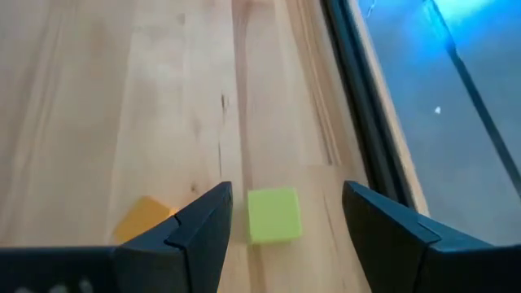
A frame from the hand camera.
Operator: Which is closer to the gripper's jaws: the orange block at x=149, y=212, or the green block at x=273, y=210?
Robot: The green block.
